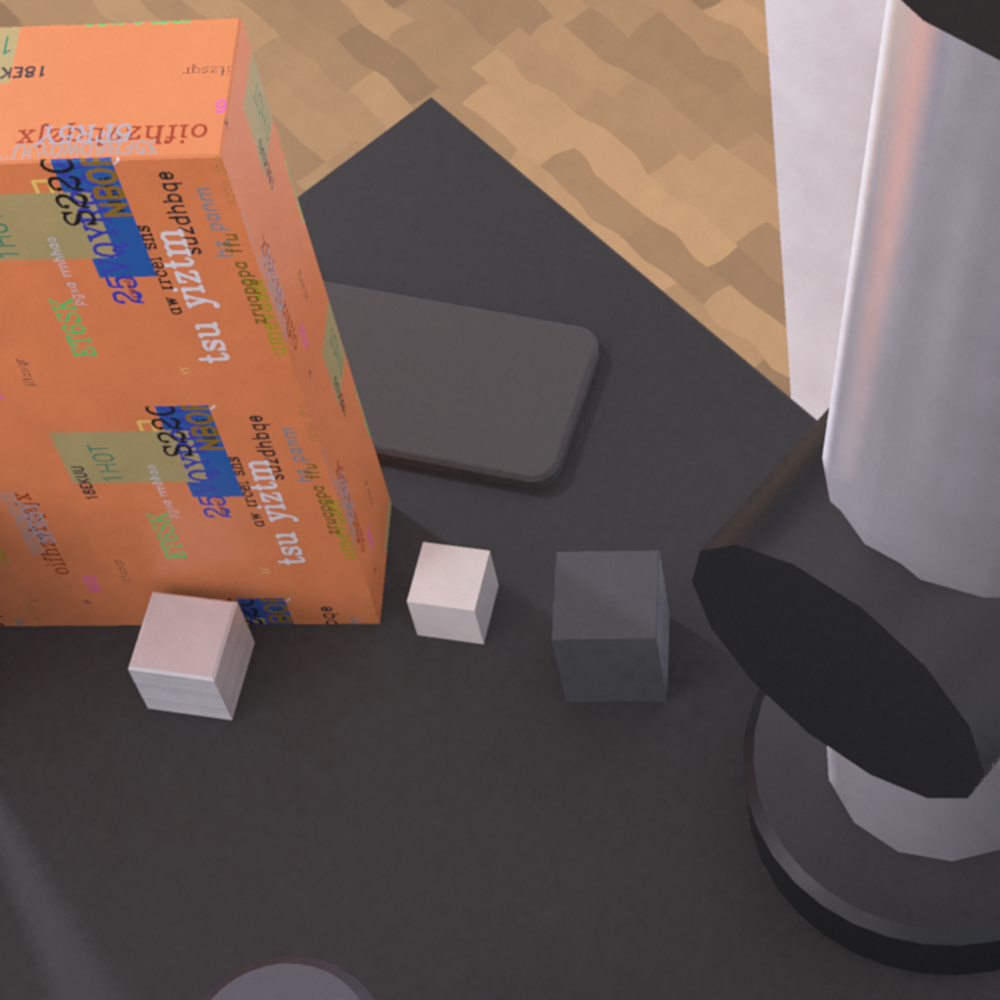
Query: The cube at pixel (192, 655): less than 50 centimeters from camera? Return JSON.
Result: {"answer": false}
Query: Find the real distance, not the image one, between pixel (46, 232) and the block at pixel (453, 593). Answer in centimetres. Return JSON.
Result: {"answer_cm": 24.6}
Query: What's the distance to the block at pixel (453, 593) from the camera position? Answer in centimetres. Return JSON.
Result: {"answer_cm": 102.1}
